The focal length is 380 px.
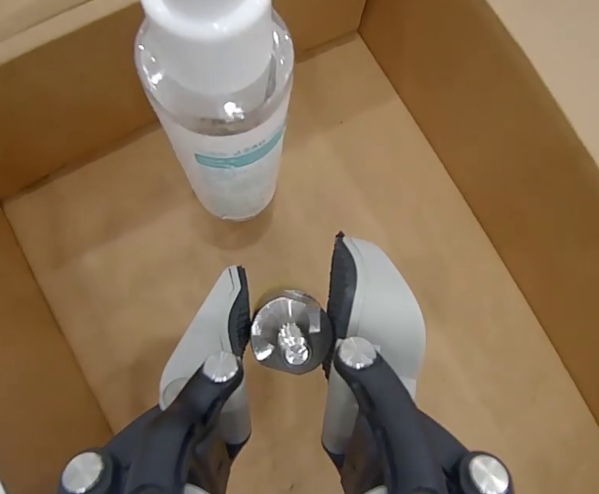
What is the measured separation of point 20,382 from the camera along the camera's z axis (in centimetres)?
12.5

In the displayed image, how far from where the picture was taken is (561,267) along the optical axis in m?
0.16

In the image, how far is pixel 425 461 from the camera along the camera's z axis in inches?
2.52

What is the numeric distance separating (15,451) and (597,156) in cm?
21.8

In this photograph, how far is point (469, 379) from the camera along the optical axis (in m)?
0.18

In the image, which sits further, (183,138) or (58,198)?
(58,198)

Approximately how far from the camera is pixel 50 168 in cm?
17.5

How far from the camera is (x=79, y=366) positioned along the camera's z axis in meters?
0.16

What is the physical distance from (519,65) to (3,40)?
0.598ft

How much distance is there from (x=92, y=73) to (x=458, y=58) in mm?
148

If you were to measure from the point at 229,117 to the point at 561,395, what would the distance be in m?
0.20

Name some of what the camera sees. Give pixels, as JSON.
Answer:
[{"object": "clear spray bottle", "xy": [215, 74]}]

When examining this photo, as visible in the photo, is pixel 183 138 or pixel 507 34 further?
pixel 507 34

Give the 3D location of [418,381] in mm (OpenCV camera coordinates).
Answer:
(56, 64, 174)

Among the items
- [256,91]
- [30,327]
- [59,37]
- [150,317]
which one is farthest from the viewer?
[150,317]

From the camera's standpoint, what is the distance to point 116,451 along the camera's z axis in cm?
7.3

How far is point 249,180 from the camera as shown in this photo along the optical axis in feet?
0.44

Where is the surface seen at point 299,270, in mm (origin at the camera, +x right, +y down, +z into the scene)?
(-1, 12, 180)
